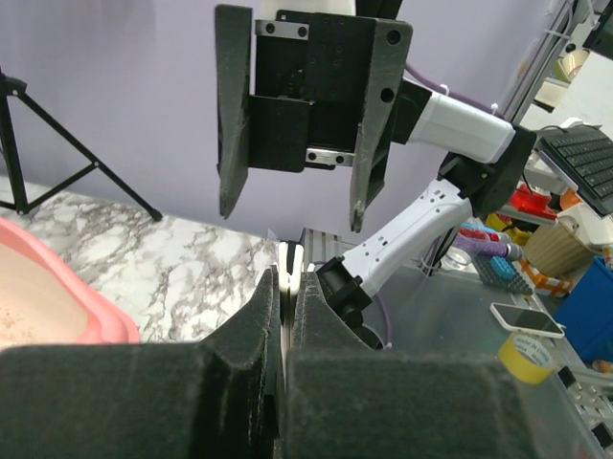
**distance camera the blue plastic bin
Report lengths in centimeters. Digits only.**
198.5

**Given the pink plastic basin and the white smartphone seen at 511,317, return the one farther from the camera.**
white smartphone

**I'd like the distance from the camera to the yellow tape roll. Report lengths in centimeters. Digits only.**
65.1

